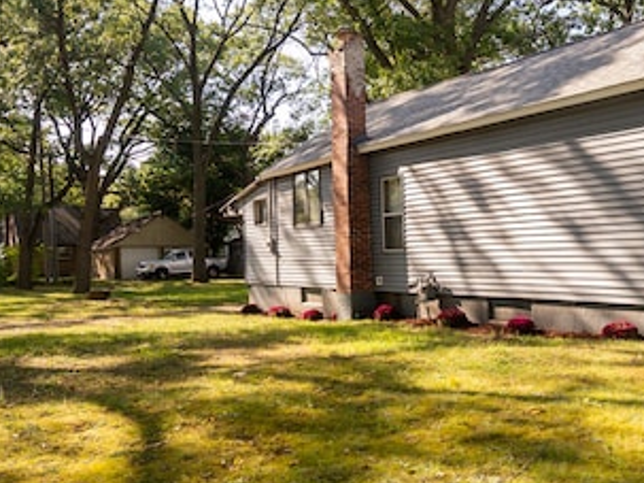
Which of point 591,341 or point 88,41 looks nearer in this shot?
point 591,341

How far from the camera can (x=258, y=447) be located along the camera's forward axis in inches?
209

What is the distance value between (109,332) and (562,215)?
30.2ft

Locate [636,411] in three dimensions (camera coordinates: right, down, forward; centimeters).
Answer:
(287, 156, 525)

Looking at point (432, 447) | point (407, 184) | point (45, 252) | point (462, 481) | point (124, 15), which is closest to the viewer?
point (462, 481)

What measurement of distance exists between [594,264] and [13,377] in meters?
8.48

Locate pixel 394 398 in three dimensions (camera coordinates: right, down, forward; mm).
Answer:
(778, 1648, 6500)

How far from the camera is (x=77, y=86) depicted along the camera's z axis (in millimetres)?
30718

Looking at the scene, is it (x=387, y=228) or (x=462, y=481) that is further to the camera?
(x=387, y=228)

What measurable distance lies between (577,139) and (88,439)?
26.4ft

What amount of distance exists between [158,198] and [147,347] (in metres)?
34.4

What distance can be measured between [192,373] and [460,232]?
5.88 meters

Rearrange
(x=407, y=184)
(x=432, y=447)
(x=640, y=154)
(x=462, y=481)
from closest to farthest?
(x=462, y=481) < (x=432, y=447) < (x=640, y=154) < (x=407, y=184)

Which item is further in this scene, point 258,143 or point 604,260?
point 258,143

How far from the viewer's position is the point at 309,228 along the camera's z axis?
16.3 metres

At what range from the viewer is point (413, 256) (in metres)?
13.3

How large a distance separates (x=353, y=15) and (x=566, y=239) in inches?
662

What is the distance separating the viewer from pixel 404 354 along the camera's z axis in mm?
9034

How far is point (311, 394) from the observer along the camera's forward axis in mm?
7001

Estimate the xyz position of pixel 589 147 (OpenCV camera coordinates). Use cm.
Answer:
(435, -153, 964)

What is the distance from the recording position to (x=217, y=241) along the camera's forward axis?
149 ft

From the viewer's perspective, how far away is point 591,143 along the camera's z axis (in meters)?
9.60

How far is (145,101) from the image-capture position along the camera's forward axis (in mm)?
36505
